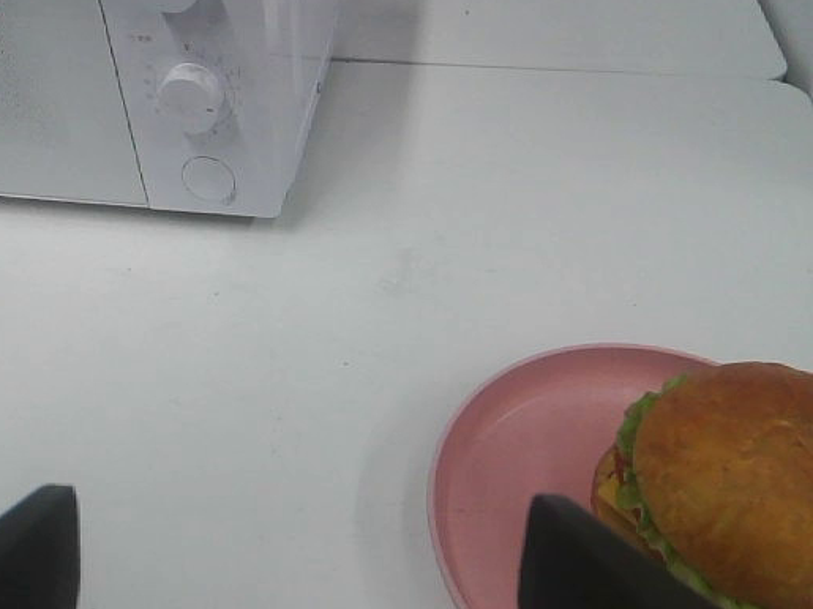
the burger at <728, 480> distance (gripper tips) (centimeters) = 22.7
